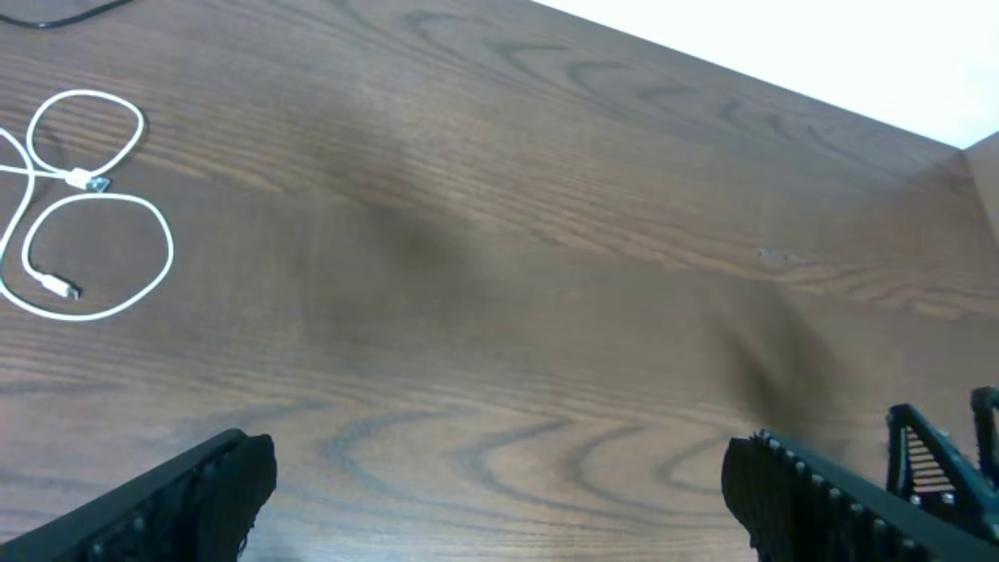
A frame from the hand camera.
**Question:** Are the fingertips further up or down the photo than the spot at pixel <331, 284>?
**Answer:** down

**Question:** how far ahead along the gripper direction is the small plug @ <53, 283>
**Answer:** 25.7cm

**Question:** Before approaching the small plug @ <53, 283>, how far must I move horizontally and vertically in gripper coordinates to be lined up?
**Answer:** left by 32.9cm and down by 9.0cm

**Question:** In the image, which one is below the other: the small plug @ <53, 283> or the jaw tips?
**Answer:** the jaw tips

